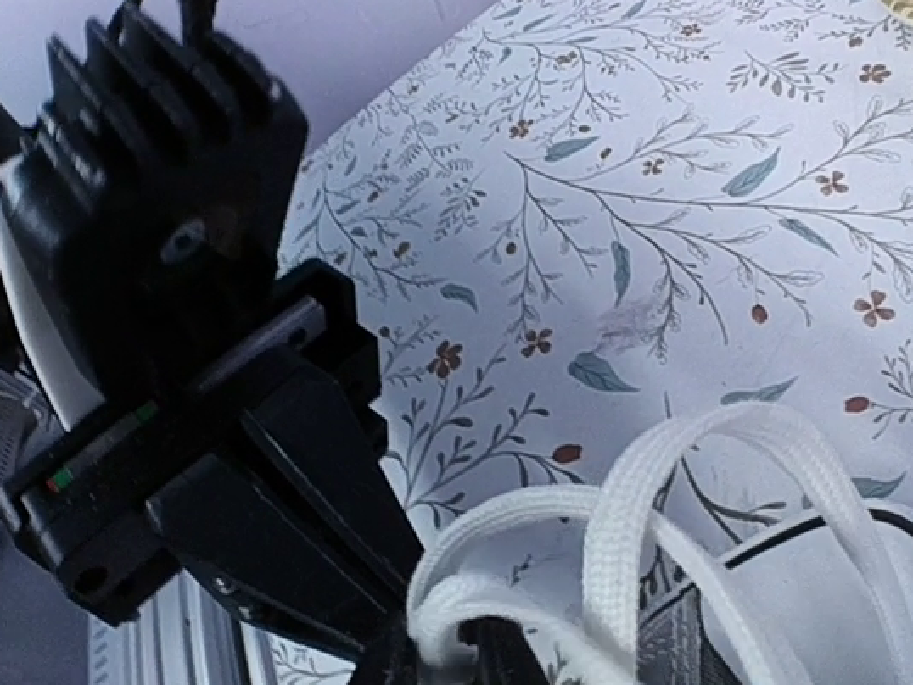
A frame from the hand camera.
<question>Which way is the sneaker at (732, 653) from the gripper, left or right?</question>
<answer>Confirmed: right.</answer>
